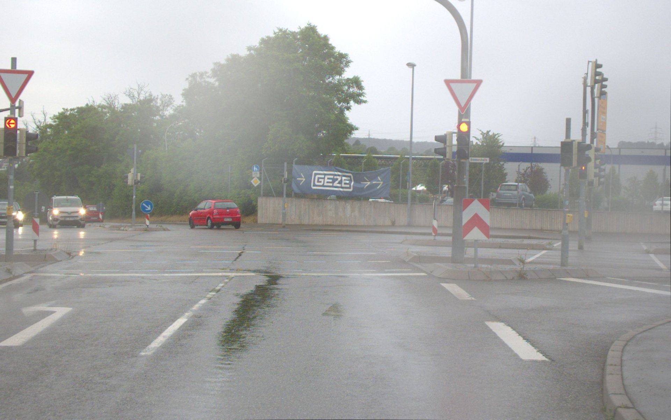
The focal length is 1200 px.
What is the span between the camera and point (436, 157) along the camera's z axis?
72.2ft

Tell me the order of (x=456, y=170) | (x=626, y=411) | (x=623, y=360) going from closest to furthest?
(x=626, y=411) < (x=623, y=360) < (x=456, y=170)

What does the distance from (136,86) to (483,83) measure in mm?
7353

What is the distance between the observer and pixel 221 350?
37.8 ft

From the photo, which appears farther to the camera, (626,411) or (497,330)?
(497,330)

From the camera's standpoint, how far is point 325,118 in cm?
6854

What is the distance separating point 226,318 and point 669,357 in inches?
223

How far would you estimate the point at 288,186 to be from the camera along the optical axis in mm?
68104

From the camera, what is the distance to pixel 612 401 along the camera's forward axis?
8.81 meters

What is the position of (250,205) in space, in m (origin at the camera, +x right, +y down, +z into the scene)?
(-5.04, -0.03, 72.61)

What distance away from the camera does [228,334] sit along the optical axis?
1262cm

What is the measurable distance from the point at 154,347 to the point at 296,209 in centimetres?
4905

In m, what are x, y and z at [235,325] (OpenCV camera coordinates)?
(-1.11, 1.34, 13.54)

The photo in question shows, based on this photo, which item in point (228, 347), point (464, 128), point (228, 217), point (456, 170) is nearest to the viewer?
point (228, 347)

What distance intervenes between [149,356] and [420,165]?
15.4 m

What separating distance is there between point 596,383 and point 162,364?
12.1 ft

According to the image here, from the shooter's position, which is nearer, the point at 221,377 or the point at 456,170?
the point at 221,377

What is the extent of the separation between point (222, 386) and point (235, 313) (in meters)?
5.78

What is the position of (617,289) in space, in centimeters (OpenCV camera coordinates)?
(506, 149, 2135)

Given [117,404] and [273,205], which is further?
[273,205]

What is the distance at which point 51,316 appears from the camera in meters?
14.2

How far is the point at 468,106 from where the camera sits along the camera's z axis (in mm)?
25417

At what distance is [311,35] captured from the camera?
69638mm
